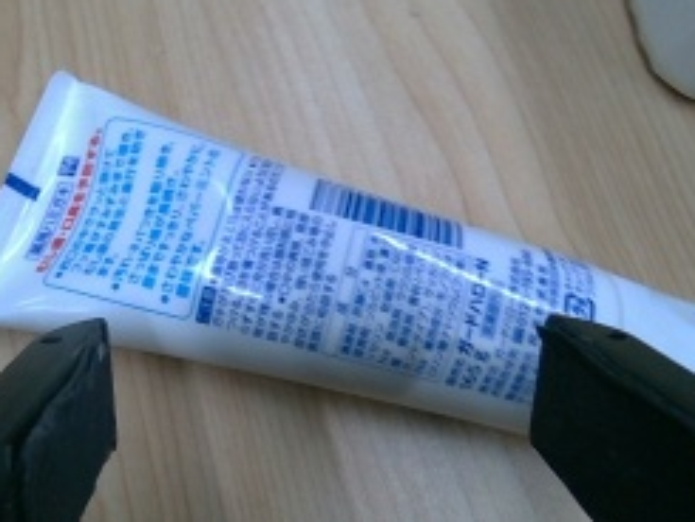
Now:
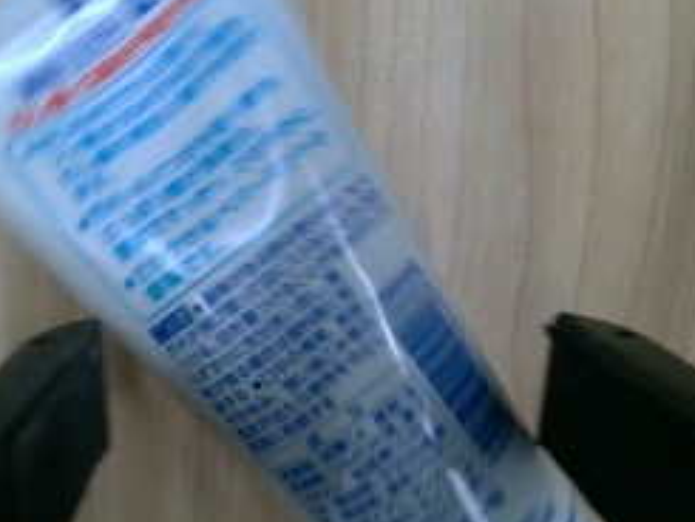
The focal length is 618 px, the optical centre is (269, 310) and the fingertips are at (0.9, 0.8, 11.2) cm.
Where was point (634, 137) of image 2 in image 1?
[492, 96]
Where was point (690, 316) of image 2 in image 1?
[601, 198]
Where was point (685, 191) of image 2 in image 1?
[546, 118]
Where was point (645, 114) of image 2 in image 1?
[491, 80]
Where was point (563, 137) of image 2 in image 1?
[444, 105]
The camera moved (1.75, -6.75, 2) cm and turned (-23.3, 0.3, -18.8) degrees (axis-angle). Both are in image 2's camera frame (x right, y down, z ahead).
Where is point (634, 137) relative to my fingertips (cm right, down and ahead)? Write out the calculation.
Same point in image 1: (492, 96)
Lens distortion: small
With the camera's turn undone = (492, 96) rotated by (23.3, -0.3, 18.8) degrees = (659, -130)
Disparity in y = -130 - 137 = -267 px
Pixels from centre = -130 - 310 = -440 px
Depth = (focal length · move down - pixels from centre · move ahead) / disparity = (618 · (-6.75) - (-440) · 2) / (-267) = (-4171.5 - (-880)) / (-267) = -3291.5 / (-267) = 12.3 cm
Right of the camera = (x - centre x) · depth / focal length = (634 - 269) · 12.3 / 618 = 7.3 cm
Down from the camera = (y - centre y) · depth / focal length = (137 - 310) · 12.3 / 618 = -3.4 cm
From the fingertips = (right, down, depth) - fingertips = (7.3, -3.4, 12.3) - (0.9, 0.8, 11.2) = (6.4, -4.2, 1.1) cm
Between the fingers? no
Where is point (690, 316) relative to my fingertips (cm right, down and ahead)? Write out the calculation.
Same point in image 1: (601, 198)
Lens distortion: small
With the camera's turn undone = (601, 198) rotated by (23.3, -0.3, 18.8) degrees = (705, 46)
Disparity in y = 46 - 316 = -270 px
Pixels from centre = 46 - 310 = -264 px
Depth = (focal length · move down - pixels from centre · move ahead) / disparity = (618 · (-6.75) - (-264) · 2) / (-270) = (-4171.5 - (-528)) / (-270) = -3643.5 / (-270) = 13.5 cm
Right of the camera = (x - centre x) · depth / focal length = (690 - 269) · 13.5 / 618 = 9.2 cm
Down from the camera = (y - centre y) · depth / focal length = (316 - 310) · 13.5 / 618 = 0.1 cm
From the fingertips = (right, down, depth) - fingertips = (9.2, 0.1, 13.5) - (0.9, 0.8, 11.2) = (8.3, -0.7, 2.3) cm
Between the fingers? no
